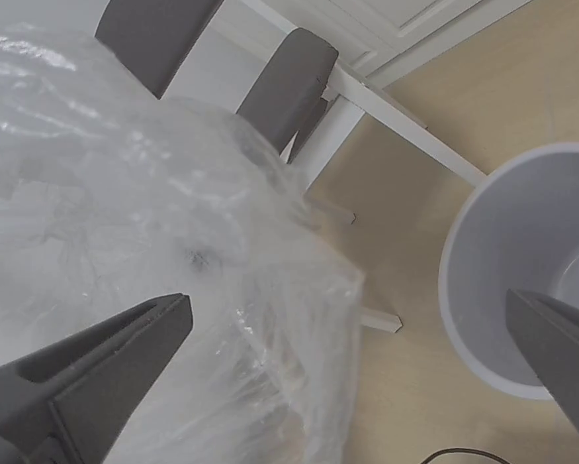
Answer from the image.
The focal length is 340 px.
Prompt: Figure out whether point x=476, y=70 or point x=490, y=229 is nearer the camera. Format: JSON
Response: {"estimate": "point x=490, y=229"}

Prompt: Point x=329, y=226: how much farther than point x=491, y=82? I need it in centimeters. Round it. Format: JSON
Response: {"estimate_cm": 44}

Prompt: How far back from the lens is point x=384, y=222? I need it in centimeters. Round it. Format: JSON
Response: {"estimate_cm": 85}

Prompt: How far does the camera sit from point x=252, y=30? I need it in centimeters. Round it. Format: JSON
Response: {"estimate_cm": 99}

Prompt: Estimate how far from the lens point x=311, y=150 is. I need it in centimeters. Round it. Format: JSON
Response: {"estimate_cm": 43}

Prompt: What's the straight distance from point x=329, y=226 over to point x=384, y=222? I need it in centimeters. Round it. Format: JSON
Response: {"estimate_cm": 26}

